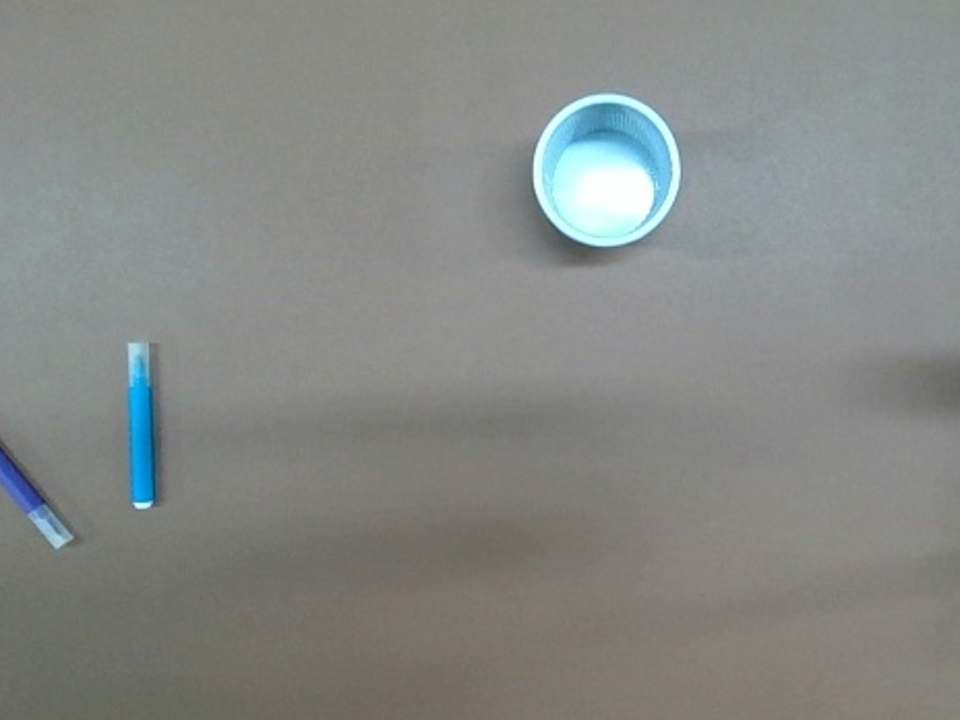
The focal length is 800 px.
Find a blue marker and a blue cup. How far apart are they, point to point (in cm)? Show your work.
Blue marker: at (143, 425), depth ≈ 62.2 cm
Blue cup: at (607, 172), depth ≈ 57.3 cm
Offset in the image plane ≈ 40.2 cm
Depth offset = 62.2 − 57.3 = 4.9 cm
Total distance = √(offset in the image plane² + depth offset²) = √(40.2² + 4.9²) = 40.5 cm
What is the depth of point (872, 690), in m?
0.652
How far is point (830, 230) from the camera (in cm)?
58.3
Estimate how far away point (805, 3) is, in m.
0.553
